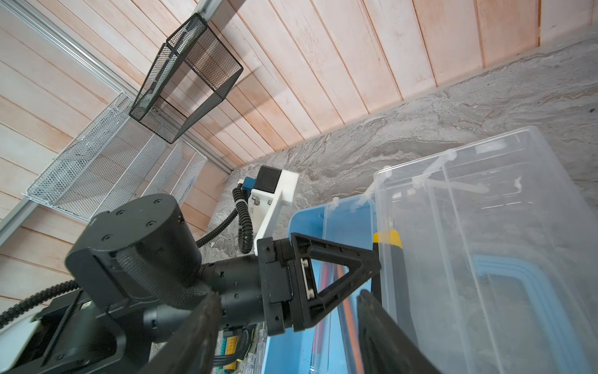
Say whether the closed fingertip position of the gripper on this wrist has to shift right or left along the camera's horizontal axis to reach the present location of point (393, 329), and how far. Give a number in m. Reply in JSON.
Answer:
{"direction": "right", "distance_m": 0.038}

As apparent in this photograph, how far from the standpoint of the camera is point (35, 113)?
57.0 centimetres

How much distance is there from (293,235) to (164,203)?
0.340ft

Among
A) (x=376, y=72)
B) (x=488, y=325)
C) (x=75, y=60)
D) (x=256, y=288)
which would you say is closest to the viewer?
(x=256, y=288)

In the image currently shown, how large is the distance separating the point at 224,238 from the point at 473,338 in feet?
1.92

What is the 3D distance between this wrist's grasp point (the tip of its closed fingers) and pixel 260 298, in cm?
8.8

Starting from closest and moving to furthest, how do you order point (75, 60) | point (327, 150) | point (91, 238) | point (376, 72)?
point (91, 238)
point (376, 72)
point (327, 150)
point (75, 60)

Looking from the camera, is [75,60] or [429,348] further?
[75,60]

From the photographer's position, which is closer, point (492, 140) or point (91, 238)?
point (91, 238)

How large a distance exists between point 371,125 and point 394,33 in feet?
0.53

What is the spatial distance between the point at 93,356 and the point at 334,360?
0.27 meters

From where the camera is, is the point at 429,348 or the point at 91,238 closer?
the point at 91,238

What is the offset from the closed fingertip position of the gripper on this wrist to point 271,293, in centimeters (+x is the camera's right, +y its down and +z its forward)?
(-0.8, 2.5, 5.9)

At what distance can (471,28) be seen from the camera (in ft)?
1.16

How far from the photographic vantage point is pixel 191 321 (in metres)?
0.07

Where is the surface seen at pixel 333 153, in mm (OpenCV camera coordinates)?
(119, -69, 514)

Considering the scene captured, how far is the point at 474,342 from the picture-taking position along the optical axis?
212 millimetres

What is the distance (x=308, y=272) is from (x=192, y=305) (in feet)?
0.31

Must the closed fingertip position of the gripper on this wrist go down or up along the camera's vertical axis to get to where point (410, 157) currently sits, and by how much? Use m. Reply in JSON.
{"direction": "up", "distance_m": 0.093}

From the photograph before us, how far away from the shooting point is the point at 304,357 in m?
0.31

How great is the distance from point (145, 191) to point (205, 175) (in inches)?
9.41

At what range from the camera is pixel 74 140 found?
1.723 feet

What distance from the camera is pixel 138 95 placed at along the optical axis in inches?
20.75

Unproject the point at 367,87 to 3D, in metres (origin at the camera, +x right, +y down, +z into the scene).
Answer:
(0.192, -0.208, 0.482)

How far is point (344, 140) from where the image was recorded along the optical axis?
0.51 m

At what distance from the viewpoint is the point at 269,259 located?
163mm

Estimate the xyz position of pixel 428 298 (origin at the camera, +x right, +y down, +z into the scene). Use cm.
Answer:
(17.5, 13.0, 25.3)
